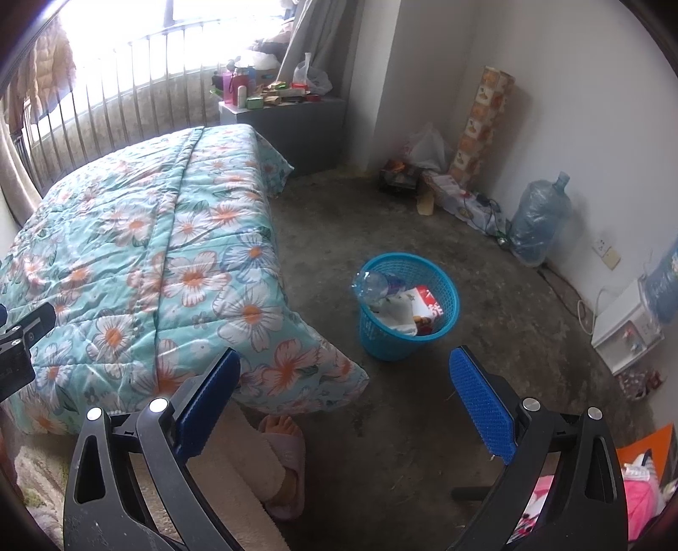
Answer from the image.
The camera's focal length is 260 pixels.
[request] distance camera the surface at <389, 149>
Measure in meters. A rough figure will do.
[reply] 1.29
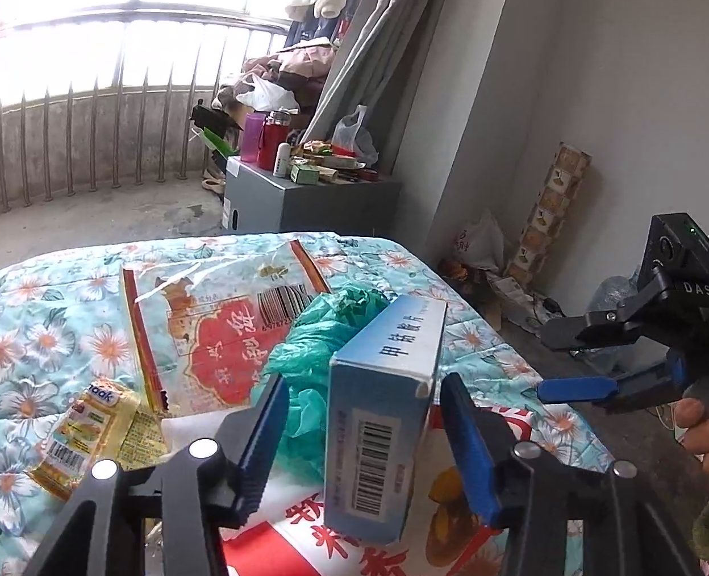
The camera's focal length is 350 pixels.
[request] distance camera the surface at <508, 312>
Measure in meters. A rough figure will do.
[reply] 1.40
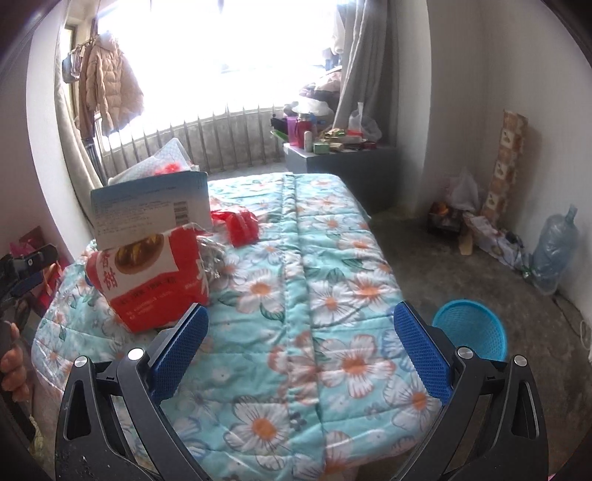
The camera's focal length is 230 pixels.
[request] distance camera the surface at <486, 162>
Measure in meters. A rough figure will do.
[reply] 1.09
